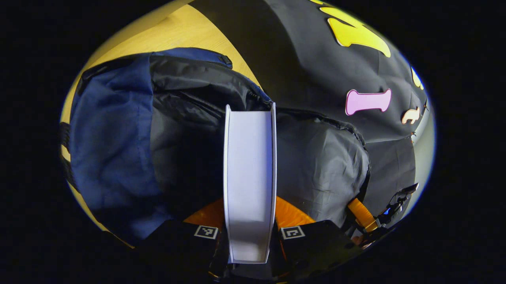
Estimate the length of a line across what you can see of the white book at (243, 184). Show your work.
True size ≈ 3.9 cm
Edge pixels: (223, 184), (276, 184)
Size in pixels = 276 - 223 = 53 px
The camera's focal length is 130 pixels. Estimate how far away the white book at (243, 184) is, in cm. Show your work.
Distance = focal length × true size / size in pixels = 130 × 3.9 / 53 = 9.6 cm
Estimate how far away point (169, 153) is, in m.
0.115
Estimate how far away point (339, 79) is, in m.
0.298
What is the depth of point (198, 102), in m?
0.133
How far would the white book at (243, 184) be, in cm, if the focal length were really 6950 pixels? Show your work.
Distance = focal length × true size / size in pixels = 6950 × 3.9 / 53 = 511.4 cm
